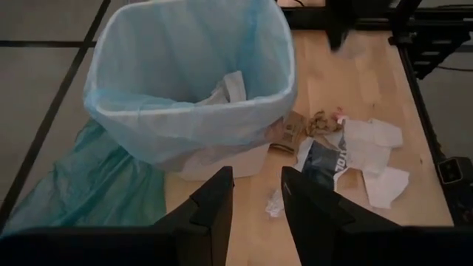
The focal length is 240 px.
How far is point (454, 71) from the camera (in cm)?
153.9
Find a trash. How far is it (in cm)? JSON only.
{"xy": [174, 43], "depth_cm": 37.0}
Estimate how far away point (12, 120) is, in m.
1.561
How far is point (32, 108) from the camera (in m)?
1.602
